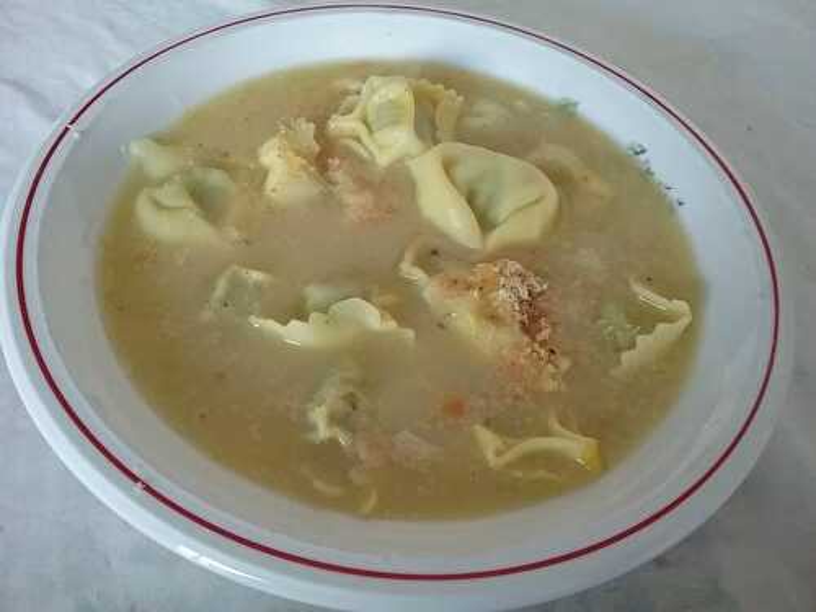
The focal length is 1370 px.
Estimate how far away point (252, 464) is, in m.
0.337
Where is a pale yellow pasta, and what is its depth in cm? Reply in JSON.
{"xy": [335, 325], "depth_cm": 36.5}
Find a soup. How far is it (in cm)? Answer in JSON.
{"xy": [397, 288], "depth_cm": 38.2}
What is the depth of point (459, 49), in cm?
45.1
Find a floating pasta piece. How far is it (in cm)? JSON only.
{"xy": [493, 314], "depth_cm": 36.7}
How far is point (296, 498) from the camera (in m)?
0.330
